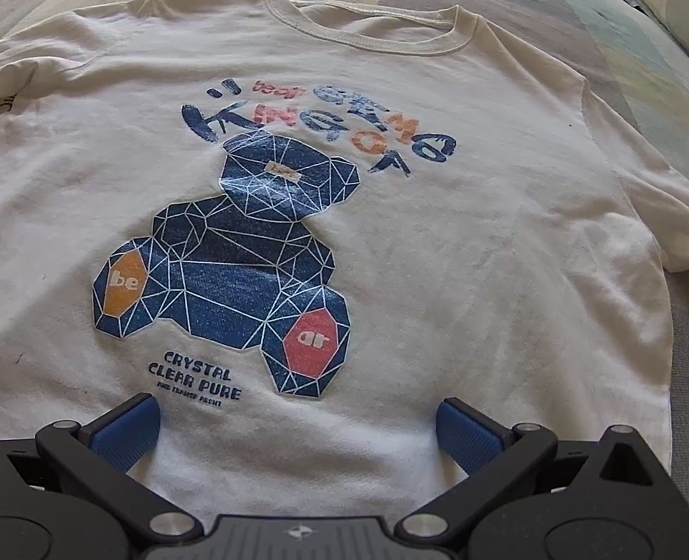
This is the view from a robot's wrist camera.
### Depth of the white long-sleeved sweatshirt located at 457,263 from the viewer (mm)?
180 millimetres.

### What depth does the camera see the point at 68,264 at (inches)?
6.1 inches.

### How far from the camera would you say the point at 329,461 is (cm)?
13.3 centimetres.

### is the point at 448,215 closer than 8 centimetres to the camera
No.

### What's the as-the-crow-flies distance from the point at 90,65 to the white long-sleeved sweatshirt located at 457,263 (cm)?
27.0 centimetres.

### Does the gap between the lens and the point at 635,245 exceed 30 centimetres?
No.

